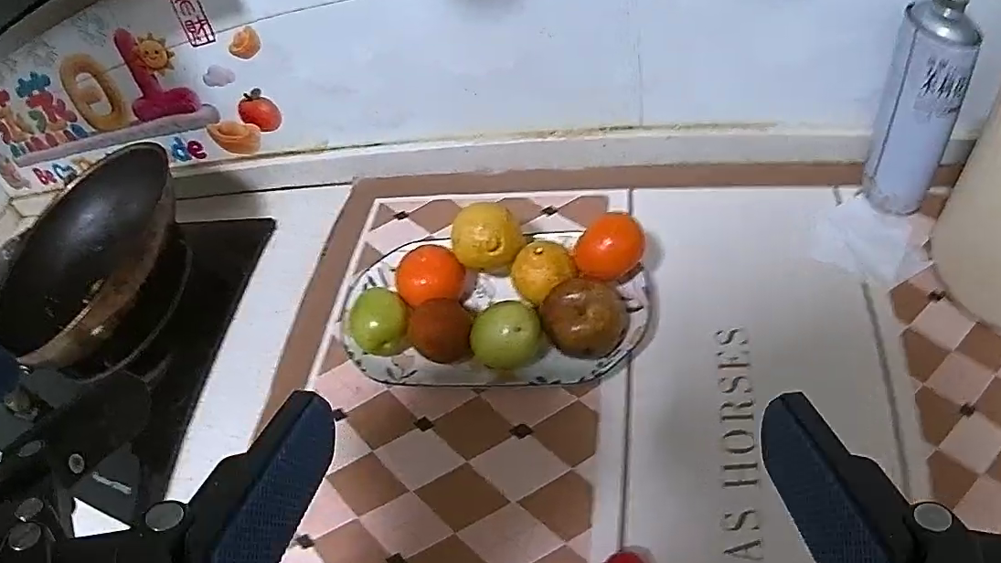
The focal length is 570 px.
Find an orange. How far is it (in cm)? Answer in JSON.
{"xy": [430, 273], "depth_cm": 48.1}
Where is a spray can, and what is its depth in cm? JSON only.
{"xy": [938, 42], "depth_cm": 37.2}
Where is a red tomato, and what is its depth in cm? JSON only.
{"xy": [257, 108], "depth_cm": 60.2}
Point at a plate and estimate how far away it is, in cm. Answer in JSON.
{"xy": [404, 368], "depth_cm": 47.2}
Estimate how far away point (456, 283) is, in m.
0.492
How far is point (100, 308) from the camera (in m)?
0.394
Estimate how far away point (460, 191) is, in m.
0.629
